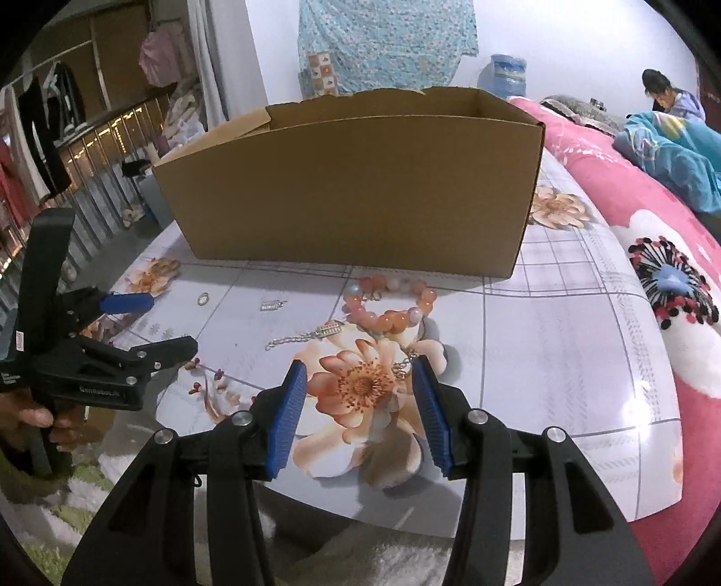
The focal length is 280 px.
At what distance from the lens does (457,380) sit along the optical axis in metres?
0.139

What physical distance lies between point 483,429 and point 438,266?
139 millimetres

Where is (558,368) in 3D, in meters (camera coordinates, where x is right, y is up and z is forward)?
(0.115, -0.040, 0.124)

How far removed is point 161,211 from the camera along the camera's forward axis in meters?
1.237

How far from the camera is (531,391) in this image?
122mm

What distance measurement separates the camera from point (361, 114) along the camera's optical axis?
297mm

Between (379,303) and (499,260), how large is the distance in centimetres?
8.9

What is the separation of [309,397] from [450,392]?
3.32 inches

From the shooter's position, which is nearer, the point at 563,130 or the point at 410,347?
the point at 410,347

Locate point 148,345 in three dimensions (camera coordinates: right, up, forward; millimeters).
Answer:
(-134, -30, 139)

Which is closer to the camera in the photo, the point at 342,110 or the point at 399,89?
the point at 399,89

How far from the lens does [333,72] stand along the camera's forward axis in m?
1.521

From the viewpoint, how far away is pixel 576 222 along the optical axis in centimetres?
19.3

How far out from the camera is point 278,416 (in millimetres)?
81

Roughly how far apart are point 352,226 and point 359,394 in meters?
0.107

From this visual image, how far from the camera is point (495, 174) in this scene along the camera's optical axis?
12.6cm

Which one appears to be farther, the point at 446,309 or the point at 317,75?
the point at 317,75
